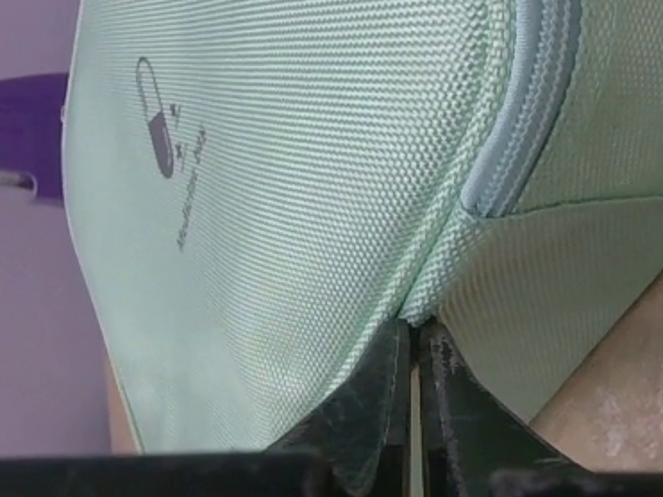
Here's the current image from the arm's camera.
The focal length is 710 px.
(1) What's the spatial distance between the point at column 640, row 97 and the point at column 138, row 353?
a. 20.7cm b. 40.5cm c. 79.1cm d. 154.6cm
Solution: a. 20.7cm
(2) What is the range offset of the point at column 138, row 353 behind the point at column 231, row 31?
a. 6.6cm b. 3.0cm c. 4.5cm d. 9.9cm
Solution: d. 9.9cm
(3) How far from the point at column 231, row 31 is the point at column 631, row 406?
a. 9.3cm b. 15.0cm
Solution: b. 15.0cm
